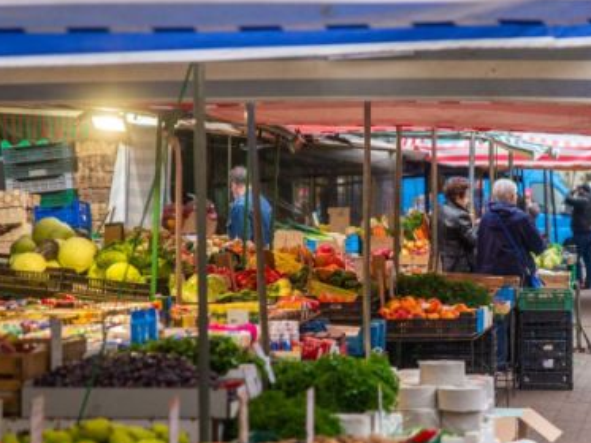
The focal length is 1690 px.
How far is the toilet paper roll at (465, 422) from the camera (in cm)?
888.3
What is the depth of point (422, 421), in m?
8.965
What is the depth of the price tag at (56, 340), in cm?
759.4
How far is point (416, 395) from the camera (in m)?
8.992
